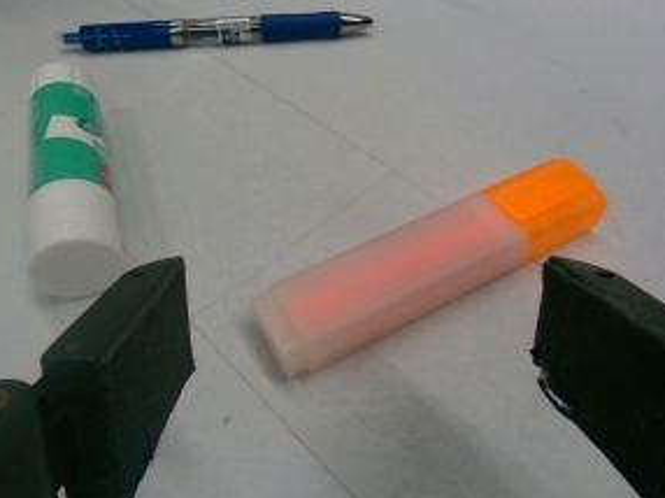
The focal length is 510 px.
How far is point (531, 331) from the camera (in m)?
0.15
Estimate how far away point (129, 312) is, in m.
0.07
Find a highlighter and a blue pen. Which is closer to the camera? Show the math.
Highlighter: pixel (326, 310), depth: about 13.6 cm
Blue pen: pixel (231, 31), depth: about 24.0 cm
Compare the depths: 13.6 < 24.0
Answer: highlighter
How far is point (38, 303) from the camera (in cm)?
15.5
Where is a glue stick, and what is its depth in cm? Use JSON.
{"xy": [73, 231], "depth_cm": 13.9}
